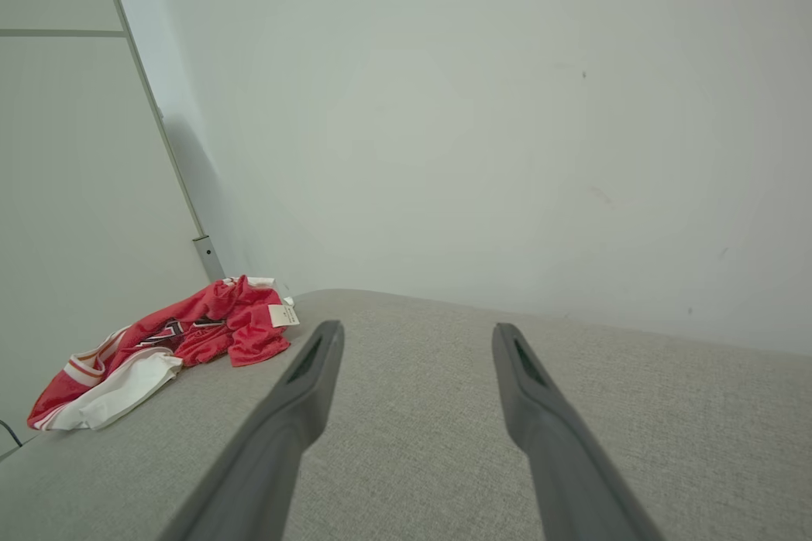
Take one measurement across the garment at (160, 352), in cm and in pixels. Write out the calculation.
Real size ≈ 23.8 cm
Edge pixels: (34, 405), (269, 308)
Size in the image = √((269 - 34)² + (405 - 308)²) = 254 px
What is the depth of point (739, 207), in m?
0.456
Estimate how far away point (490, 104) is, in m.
0.582
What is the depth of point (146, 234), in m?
0.960
